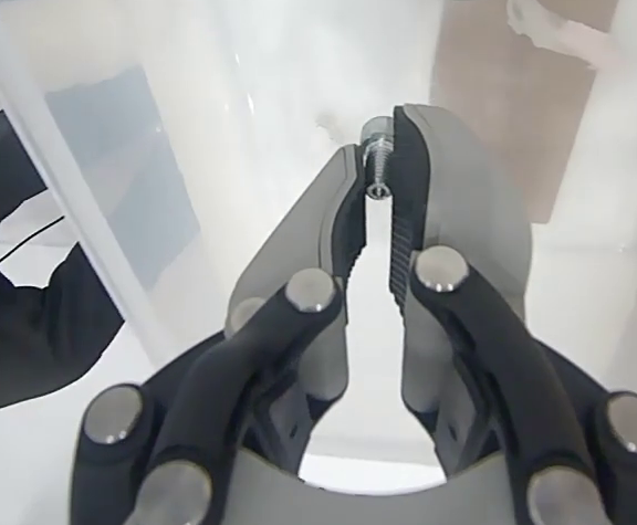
Distance between the spot at pixel 10,158 and the spot at pixel 40,43 please
(a) 750 mm (b) 392 mm (c) 1432 mm
(a) 750 mm
Tell me the distance from the viewpoint to the spot at pixel 387,177.
(a) 120 mm (b) 63 mm
(a) 120 mm
what is distance between the spot at pixel 142,100 and the spot at pixel 9,451
(a) 3166 mm (b) 5351 mm
(a) 3166 mm
